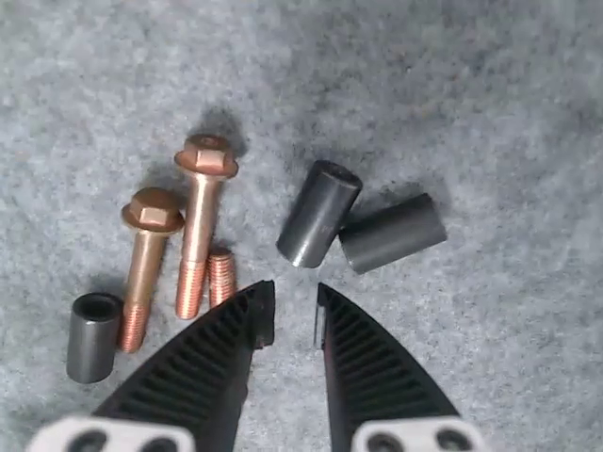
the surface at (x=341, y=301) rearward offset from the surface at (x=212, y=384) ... 2.7 cm
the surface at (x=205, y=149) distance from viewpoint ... 13.1 cm
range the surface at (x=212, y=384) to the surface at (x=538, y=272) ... 13.3 cm
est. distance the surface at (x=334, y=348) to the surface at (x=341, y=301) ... 1.8 cm
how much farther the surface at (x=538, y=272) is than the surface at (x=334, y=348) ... 6.4 cm
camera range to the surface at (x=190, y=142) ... 13.3 cm
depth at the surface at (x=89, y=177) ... 15.1 cm
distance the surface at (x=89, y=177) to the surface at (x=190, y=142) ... 4.6 cm
